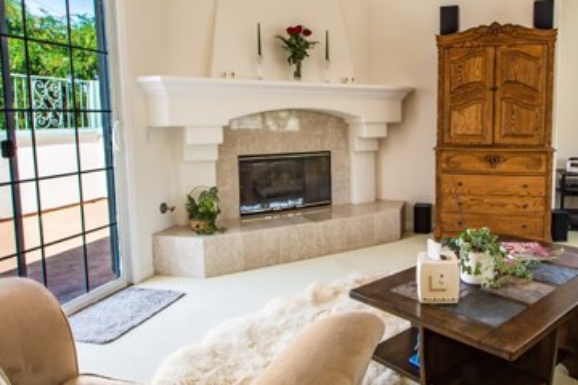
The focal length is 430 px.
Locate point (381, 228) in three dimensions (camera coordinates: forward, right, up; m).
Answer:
(3.93, 0.87, -0.32)

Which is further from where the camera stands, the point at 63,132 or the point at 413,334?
the point at 63,132

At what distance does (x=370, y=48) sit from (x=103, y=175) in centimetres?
267

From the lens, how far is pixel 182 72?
360 centimetres

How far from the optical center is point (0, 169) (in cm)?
259

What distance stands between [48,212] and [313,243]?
1818mm

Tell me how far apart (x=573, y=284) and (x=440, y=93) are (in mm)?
2299

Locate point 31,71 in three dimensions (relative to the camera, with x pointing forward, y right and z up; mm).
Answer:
(2705, -1418, 704)

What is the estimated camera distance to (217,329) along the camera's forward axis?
8.25 ft

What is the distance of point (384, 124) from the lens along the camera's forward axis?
4.15 metres

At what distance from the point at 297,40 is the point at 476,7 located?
5.62ft

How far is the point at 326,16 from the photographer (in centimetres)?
393

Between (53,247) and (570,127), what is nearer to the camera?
(53,247)

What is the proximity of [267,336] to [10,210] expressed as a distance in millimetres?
1546

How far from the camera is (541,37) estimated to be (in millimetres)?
3110

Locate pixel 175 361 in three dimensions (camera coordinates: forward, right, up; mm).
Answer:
(2227, -492, -773)

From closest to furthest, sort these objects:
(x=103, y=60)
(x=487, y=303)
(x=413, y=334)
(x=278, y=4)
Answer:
(x=487, y=303) < (x=413, y=334) < (x=103, y=60) < (x=278, y=4)

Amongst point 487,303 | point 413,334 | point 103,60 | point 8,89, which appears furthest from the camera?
point 103,60

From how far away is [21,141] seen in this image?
2.67m

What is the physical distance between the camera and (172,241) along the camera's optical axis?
344 cm

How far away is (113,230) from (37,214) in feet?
1.92

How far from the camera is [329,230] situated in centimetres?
372
